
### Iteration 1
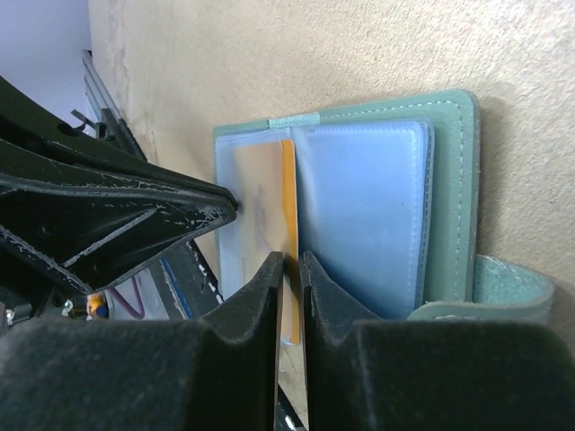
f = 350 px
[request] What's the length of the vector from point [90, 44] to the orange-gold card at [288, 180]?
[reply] The distance of point [90, 44] from the orange-gold card at [288, 180] is about 627 mm.
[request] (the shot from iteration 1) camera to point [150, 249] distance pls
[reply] The camera is separated from point [150, 249] by 172 mm.

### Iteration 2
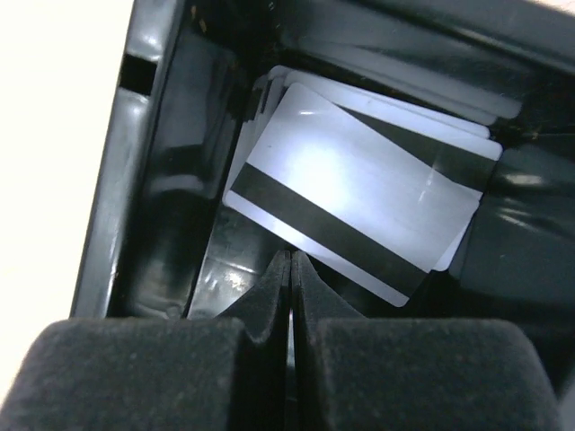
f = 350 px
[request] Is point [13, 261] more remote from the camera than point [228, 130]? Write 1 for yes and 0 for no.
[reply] 1
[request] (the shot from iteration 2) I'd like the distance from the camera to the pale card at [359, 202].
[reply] Measured from the camera, the pale card at [359, 202] is 141 mm away.
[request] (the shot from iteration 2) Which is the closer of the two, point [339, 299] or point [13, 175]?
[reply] Looking at point [339, 299] and point [13, 175], what sits nearer the lens is point [339, 299].
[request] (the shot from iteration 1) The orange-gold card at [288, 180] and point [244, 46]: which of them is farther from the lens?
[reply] Of the orange-gold card at [288, 180] and point [244, 46], the one farther from the camera is point [244, 46].
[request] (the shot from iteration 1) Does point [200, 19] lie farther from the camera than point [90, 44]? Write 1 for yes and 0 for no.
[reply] 0
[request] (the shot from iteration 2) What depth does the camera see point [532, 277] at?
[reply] Point [532, 277] appears at a camera distance of 103 mm.
